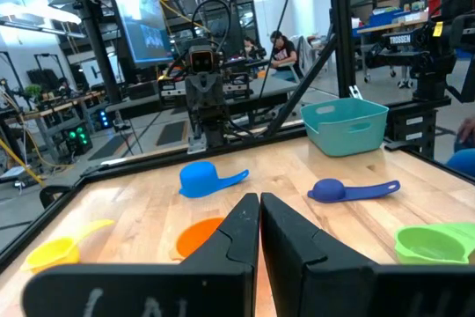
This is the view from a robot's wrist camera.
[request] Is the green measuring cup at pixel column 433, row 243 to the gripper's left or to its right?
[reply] right
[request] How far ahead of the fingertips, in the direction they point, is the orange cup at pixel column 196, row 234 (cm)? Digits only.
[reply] 20.7
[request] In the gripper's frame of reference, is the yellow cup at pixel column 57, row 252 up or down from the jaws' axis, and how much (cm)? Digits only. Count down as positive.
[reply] +21.7
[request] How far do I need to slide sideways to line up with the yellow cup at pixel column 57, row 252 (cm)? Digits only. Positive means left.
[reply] +27.3
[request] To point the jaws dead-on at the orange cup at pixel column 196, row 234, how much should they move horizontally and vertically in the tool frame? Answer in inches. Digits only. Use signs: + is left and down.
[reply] [+2.2, +6.0]
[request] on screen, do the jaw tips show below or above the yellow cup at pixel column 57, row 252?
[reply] above
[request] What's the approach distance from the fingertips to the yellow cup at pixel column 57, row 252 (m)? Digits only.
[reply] 0.253
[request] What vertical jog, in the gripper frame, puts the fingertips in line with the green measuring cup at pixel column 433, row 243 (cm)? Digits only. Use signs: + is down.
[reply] +12.5
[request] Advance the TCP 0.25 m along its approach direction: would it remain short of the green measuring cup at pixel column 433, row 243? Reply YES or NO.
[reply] NO
